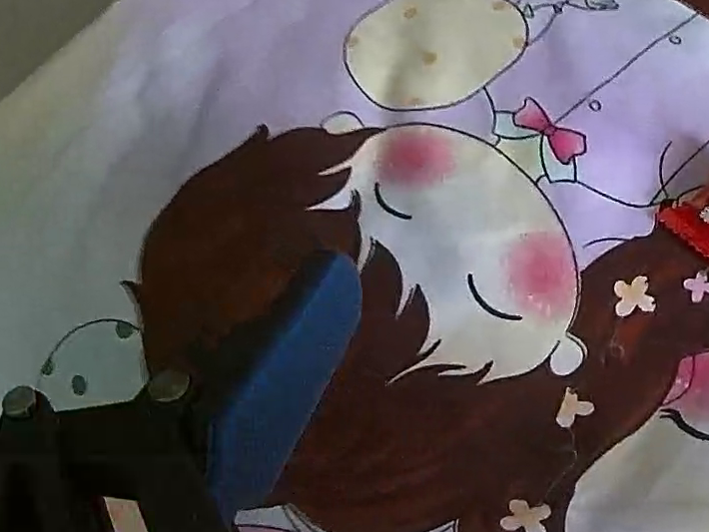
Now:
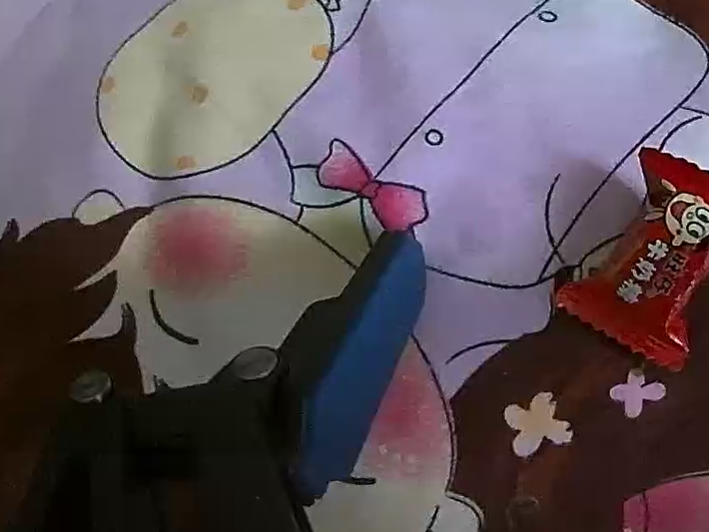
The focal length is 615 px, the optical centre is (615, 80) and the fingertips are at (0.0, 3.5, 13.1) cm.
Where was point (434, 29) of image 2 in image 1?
[598, 38]
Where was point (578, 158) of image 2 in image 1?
[685, 133]
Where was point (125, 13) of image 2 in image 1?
out of view
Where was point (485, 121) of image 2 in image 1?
[629, 100]
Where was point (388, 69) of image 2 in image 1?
[566, 59]
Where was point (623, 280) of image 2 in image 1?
[704, 207]
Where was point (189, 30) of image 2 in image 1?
[418, 14]
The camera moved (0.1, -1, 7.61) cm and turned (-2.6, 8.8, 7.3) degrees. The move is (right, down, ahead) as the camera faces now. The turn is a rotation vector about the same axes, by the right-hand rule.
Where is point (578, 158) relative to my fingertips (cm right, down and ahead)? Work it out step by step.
Match in image 1: (685, 133)
Lens distortion: small
Corrected for the turn = (685, 133) rotated by (2.6, -8.8, -7.3) degrees = (595, 102)
Disparity in y = 102 - 158 = -56 px
Pixels from centre = 102 - 80 = 22 px
Depth = (focal length * move down - pixels from centre * move ahead) / disparity = (615 * (-1) - 22 * 7.61) / (-56) = (-615 - 167.42) / (-56) = -782.42 / (-56) = 14.0 cm
Right of the camera = (x - centre x) * depth / focal length = (578 - 615) * 14.0 / 615 = -0.8 cm
Down from the camera = (y - centre y) * depth / focal length = (158 - 80) * 14.0 / 615 = 1.8 cm
Offset = (right, down, depth) - fingertips = (-0.8, 1.8, 14.0) - (0.0, 3.5, 13.1) = (-0.8, -1.7, 0.9) cm
Between the fingers? maybe
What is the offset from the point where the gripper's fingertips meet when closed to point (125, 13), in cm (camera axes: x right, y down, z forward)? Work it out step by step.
Match in image 1: out of view, so can't triangulate
Depth: about 13.6 cm
Right of the camera: about -14.3 cm
Down from the camera: about -2.0 cm
Offset = (right, down, depth) - fingertips = (-14.3, -2.0, 13.6) - (0.0, 3.5, 13.1) = (-14.3, -5.5, 0.5) cm
Between the fingers? no
